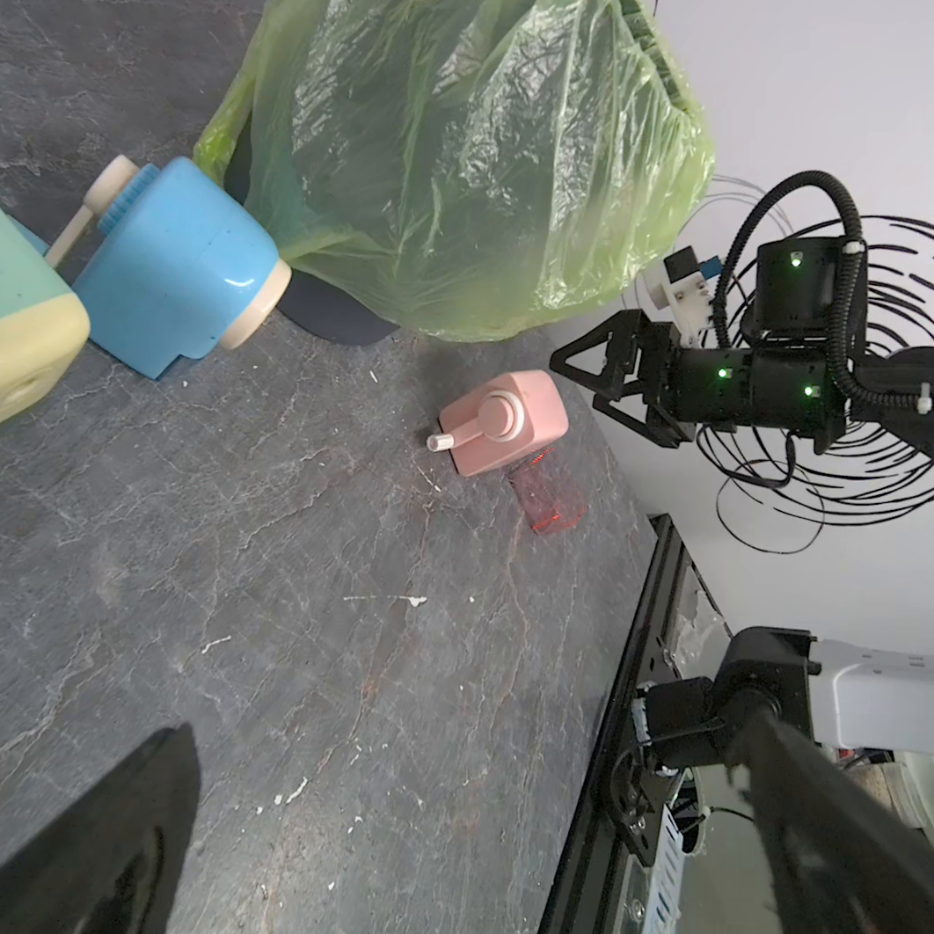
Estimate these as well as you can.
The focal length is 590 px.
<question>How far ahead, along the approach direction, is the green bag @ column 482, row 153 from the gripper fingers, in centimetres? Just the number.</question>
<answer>19.2</answer>
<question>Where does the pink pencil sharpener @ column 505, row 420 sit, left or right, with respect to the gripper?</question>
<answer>right</answer>
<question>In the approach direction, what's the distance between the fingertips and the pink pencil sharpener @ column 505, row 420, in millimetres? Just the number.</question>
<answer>310</answer>
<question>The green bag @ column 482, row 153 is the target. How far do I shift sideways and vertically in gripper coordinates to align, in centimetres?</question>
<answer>0.6 right, 7.0 up</answer>
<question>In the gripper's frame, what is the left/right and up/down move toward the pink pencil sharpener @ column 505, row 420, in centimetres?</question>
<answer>2.7 right, 10.3 down</answer>
